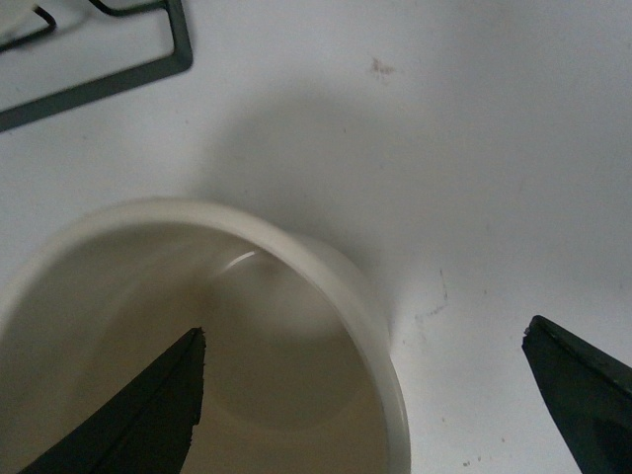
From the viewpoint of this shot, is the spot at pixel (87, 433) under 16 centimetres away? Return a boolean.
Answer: true
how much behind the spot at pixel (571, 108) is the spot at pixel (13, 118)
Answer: The spot at pixel (13, 118) is farther by 4.4 centimetres.
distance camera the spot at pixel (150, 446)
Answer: Estimated at 7.4 centimetres.
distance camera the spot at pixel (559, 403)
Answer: Roughly 8.7 centimetres from the viewpoint.
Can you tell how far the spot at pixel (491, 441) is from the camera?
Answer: The depth is 14.6 centimetres.
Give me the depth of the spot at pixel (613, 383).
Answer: Estimated at 7.3 centimetres.
